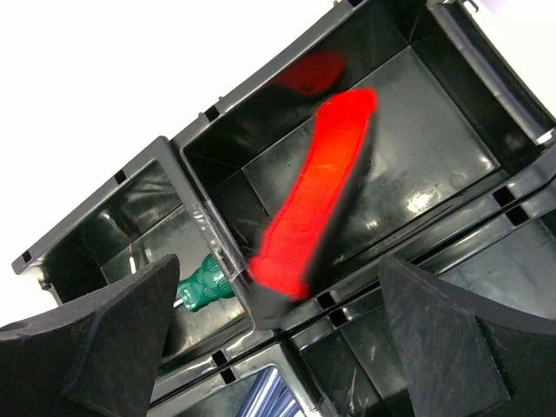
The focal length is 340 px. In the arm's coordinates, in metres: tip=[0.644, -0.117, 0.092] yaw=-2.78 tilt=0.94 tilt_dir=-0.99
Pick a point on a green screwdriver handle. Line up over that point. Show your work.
Green screwdriver handle: at (204, 285)
Going straight down, the gripper lands at: (290, 260)
Offset right in the picture ≈ -0.071 m
Offset up in the picture ≈ -0.020 m
Picture right, in the arm's axes = (cos(yaw), sin(yaw)) = (cos(-2.78), sin(-2.78)) = (-0.935, -0.354)
Picture up, in the arm's axes = (-sin(yaw), cos(yaw)) = (0.354, -0.935)
Move = offset right × picture right + offset up × picture up = -0.071 × (-0.935, -0.354) + (-0.020) × (0.354, -0.935) = (0.059, 0.044) m
New position = tip + move = (0.644, -0.117) + (0.059, 0.044) = (0.703, -0.073) m
Length of the move = √(0.059² + 0.044²) = 0.074 m
Already lined up (within 0.02 m)? 0.074 ≥ 0.02, so no
